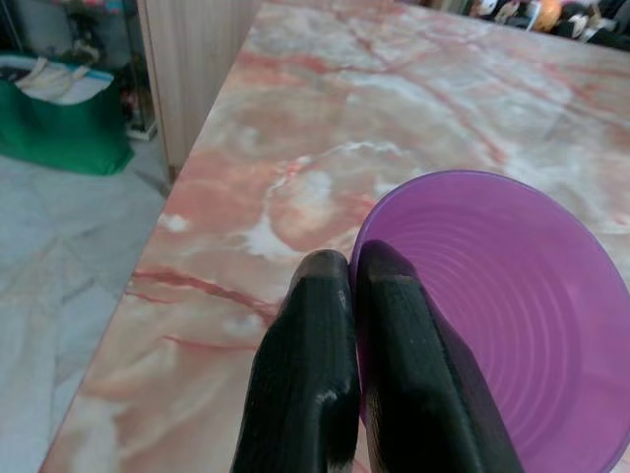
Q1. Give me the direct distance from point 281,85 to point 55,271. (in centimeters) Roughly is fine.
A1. 88 centimeters.

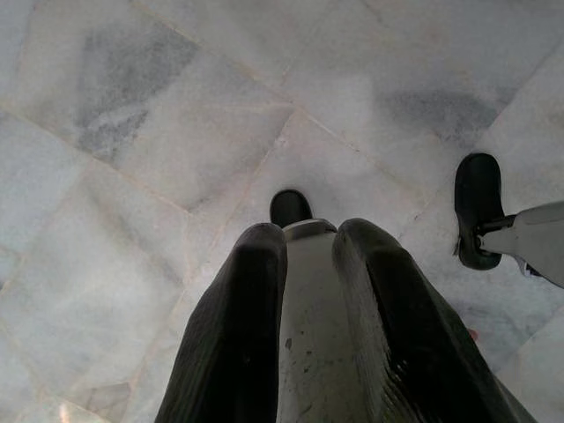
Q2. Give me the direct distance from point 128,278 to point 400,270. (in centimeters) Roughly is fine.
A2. 67 centimeters.

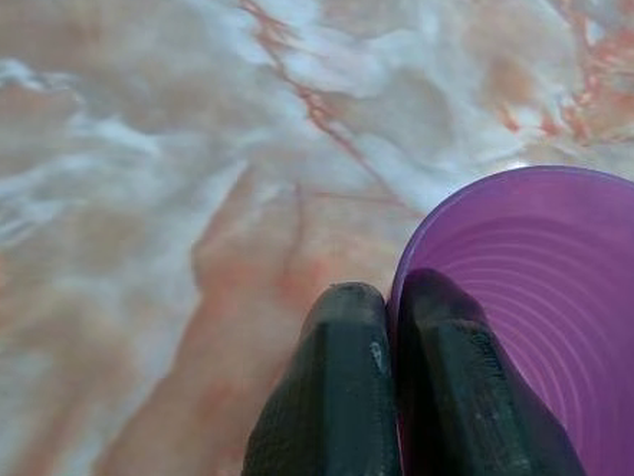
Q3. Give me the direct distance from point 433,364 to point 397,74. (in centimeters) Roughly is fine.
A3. 26 centimeters.

